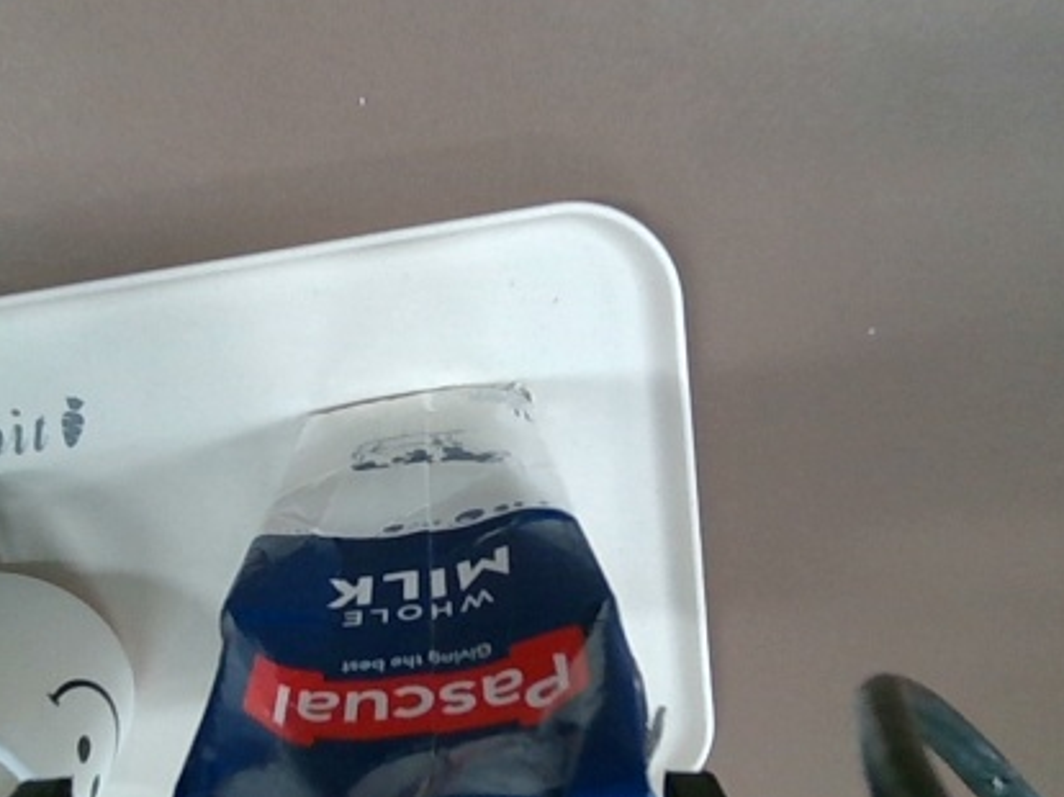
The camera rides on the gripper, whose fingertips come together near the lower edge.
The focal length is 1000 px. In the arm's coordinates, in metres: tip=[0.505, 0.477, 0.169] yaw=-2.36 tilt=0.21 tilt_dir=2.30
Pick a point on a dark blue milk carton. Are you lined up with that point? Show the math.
Dark blue milk carton: pixel (415, 795)
Where the gripper would land: (370, 790)
Error right in the picture: about 0.008 m
Error up in the picture: about 0.023 m
Picture right, in the arm's axes = (cos(yaw), sin(yaw)) = (cos(-2.36), sin(-2.36)) = (-0.710, -0.704)
Picture up, in the arm's axes = (-sin(yaw), cos(yaw)) = (0.704, -0.710)
Move = error right * picture right + error up * picture up = 0.008 * (-0.710, -0.704) + 0.023 * (0.704, -0.710) = (0.011, -0.022) m
Target = tip + move = (0.505, 0.477) + (0.011, -0.022) = (0.516, 0.455) m
Length of the move = sqrt(0.011^2 + (-0.022)^2) = 0.025 m
Lined up (within 0.02 m)? 0.025 >= 0.02, so no
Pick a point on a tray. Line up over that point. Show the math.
Tray: pixel (88, 435)
Where the gripper would land: (370, 790)
Error right in the picture: about -0.100 m
Error up in the picture: about 0.007 m
Picture right, in the arm's axes = (cos(yaw), sin(yaw)) = (cos(-2.36), sin(-2.36)) = (-0.710, -0.704)
Picture up, in the arm's axes = (-sin(yaw), cos(yaw)) = (0.704, -0.710)
Move = error right * picture right + error up * picture up = -0.100 * (-0.710, -0.704) + 0.007 * (0.704, -0.710) = (0.076, 0.065) m
Target = tip + move = (0.505, 0.477) + (0.076, 0.065) = (0.581, 0.542) m
Length of the move = sqrt(0.076^2 + 0.065^2) = 0.100 m
Lined up before moving (within 0.02 m)? 0.100 >= 0.02, so no
